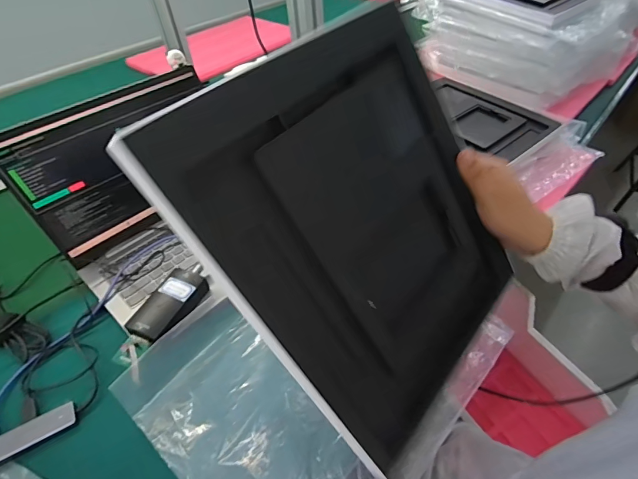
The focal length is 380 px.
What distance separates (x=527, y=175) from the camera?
2.131 ft

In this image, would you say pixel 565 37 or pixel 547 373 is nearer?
pixel 565 37

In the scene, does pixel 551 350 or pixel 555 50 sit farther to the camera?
pixel 551 350

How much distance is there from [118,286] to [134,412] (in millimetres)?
190

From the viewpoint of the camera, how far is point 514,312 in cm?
107.6

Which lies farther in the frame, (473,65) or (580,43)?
(473,65)

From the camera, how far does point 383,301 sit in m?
0.295

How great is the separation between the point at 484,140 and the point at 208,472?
2.477 feet

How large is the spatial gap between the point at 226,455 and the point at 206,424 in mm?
43

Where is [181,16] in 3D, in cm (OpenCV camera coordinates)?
(-30.8, -50.8, 90.6)

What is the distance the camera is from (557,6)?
35.39 inches

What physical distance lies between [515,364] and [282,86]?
1.199 meters

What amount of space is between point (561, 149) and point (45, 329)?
899 mm

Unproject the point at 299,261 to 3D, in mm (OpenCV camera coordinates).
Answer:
(-12, 15, 256)

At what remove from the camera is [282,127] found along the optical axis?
0.786 feet

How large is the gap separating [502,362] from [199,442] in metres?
1.014

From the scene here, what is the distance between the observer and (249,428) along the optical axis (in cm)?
43.8

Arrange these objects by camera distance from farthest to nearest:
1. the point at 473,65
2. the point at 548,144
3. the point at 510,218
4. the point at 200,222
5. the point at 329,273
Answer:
1. the point at 473,65
2. the point at 548,144
3. the point at 510,218
4. the point at 329,273
5. the point at 200,222

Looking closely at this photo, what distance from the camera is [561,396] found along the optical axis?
3.424ft

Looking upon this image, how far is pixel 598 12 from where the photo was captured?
32.31 inches

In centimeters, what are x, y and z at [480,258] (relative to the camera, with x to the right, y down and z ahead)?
(16.0, 1.9, 36.5)

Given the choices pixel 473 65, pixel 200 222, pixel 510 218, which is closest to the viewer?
pixel 200 222

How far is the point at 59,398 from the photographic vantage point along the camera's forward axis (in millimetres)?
478
